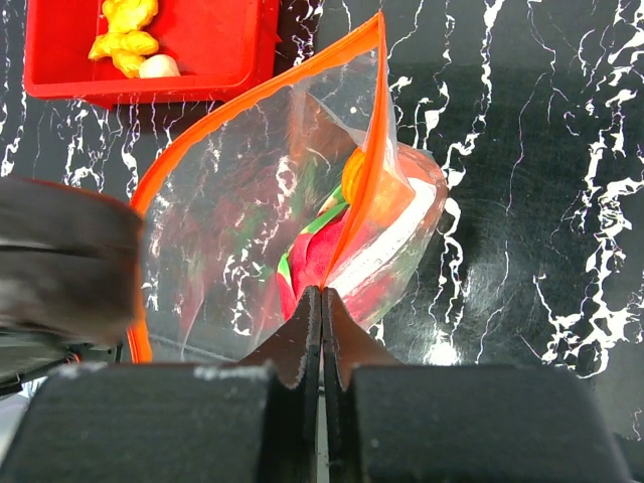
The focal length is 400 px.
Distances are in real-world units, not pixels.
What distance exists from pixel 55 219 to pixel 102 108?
472 millimetres

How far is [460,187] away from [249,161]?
0.226 m

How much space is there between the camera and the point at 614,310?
0.333m

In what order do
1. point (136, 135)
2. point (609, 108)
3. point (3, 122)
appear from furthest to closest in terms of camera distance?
point (3, 122) > point (136, 135) > point (609, 108)

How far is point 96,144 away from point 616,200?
581mm

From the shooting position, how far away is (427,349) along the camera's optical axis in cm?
38.0

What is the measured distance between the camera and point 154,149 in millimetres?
478

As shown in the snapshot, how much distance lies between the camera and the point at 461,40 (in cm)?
37.2

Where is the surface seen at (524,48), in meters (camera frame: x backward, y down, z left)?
(-0.355, -0.180, -0.181)

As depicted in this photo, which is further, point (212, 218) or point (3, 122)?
point (3, 122)

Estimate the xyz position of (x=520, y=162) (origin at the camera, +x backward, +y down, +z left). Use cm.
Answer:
(-35.6, -7.6, -17.7)

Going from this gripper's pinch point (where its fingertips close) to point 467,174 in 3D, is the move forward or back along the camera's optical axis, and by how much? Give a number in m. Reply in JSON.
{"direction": "forward", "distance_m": 0.220}

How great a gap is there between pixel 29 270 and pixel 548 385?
0.412ft

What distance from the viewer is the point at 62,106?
0.526m

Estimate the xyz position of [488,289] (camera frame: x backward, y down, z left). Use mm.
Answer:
(-363, 40, -150)

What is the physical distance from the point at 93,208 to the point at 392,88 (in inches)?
13.25

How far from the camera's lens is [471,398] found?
0.032 meters

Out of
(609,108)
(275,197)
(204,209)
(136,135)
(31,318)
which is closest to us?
(31,318)

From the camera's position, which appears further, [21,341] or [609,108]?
[609,108]

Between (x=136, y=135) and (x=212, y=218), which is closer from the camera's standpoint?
(x=212, y=218)

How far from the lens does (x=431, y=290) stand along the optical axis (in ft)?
1.243

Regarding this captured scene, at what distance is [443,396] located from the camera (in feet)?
0.105

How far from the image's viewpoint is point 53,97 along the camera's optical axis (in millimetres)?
430

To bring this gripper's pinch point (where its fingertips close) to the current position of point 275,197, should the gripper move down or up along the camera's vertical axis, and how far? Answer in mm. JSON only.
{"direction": "up", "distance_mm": 71}

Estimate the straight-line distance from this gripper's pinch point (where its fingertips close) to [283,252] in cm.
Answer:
27.7

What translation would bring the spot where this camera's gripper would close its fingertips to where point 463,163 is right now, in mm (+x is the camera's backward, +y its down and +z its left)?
(-221, -97, -131)

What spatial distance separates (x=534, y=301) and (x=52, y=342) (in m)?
0.358
